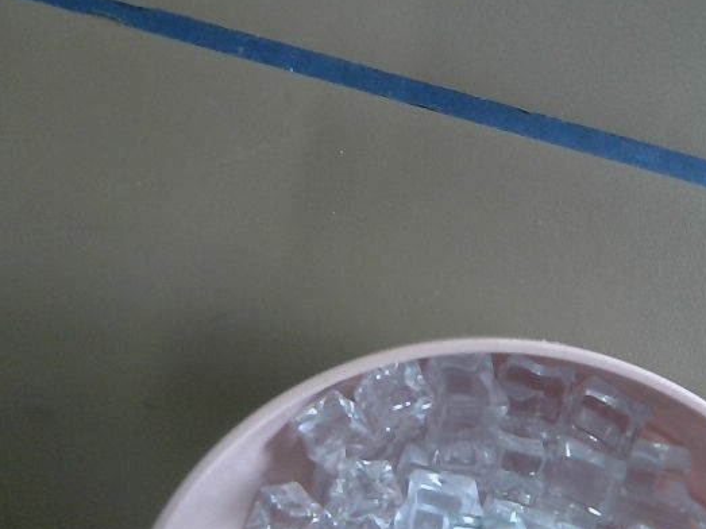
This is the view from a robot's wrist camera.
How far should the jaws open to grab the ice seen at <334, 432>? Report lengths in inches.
0.9 inches
